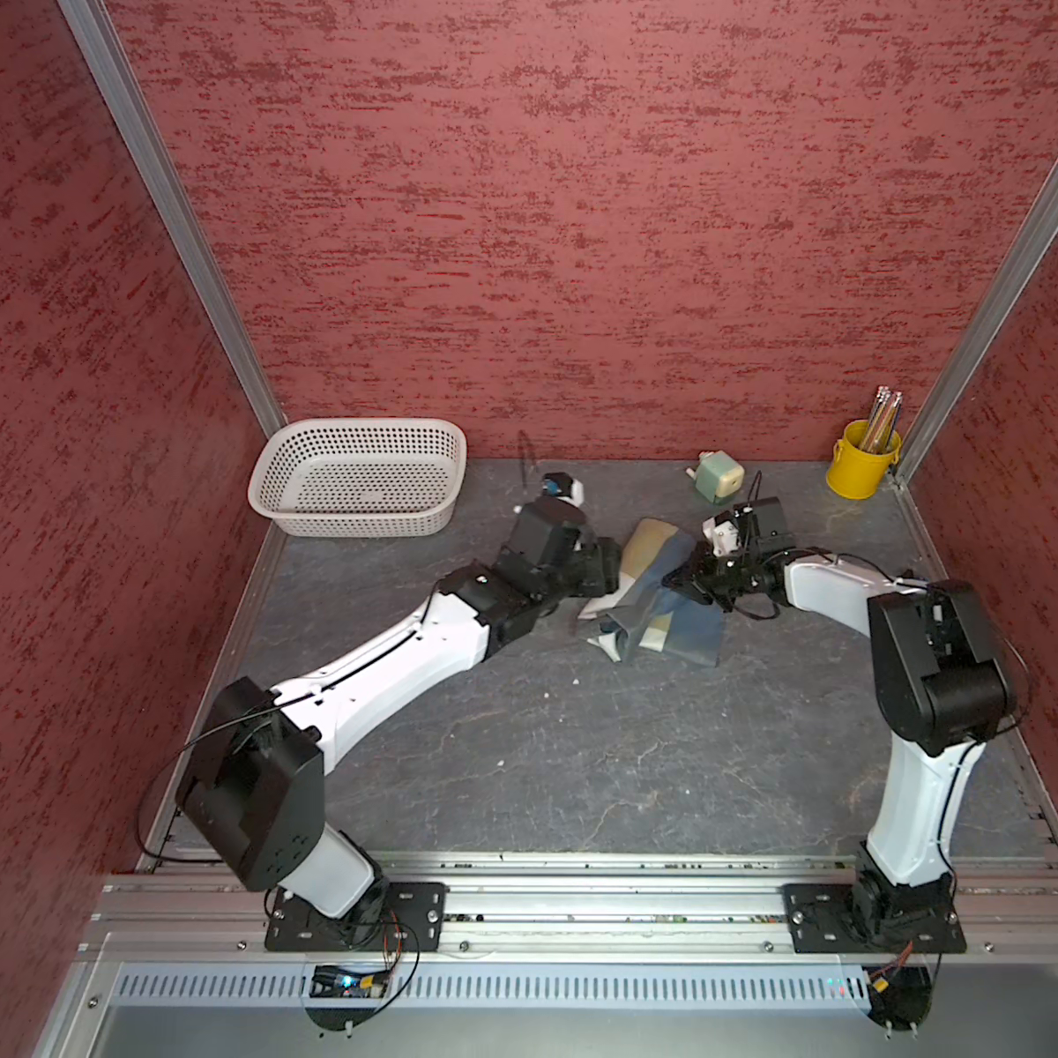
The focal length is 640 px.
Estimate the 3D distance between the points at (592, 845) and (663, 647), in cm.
29.7
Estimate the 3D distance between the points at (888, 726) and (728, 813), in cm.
33.5
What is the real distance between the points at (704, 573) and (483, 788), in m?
0.42
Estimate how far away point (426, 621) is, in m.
0.55
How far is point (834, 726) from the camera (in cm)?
91.1
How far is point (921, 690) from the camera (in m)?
0.53
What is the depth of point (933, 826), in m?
0.60
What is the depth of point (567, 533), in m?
0.63
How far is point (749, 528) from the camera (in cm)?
84.4
